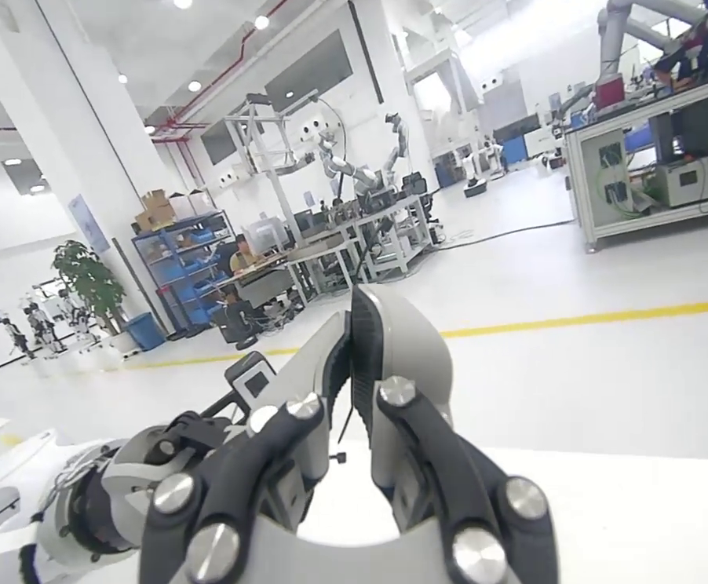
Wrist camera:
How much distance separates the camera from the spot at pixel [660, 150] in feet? ~8.8 feet
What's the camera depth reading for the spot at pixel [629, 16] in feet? ~8.7 feet
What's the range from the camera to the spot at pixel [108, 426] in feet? ~9.4 feet
